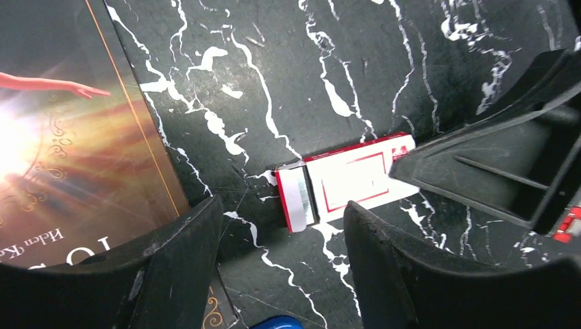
Based on this photo, what's the distance between the spot at pixel (334,45) and the book at (69,137)? Use m. Round it. Reply in plain English. -> The segment joining the spot at pixel (334,45) and the book at (69,137) has a length of 0.15 m.
For this image, is the red-and-white box at (349,181) less than 0.35 m away from the camera? Yes or no? -> yes
Which lies at a shorter distance from the camera: the book at (69,137) or the spot at pixel (337,197)? Reply in plain English. -> Checking the book at (69,137) against the spot at pixel (337,197), the one with less depth is the book at (69,137).
Which object, the spot at pixel (442,39) or the spot at pixel (534,158), has more distance to the camera? Reply in plain English. -> Between the spot at pixel (442,39) and the spot at pixel (534,158), the object deeper in the scene is the spot at pixel (442,39).
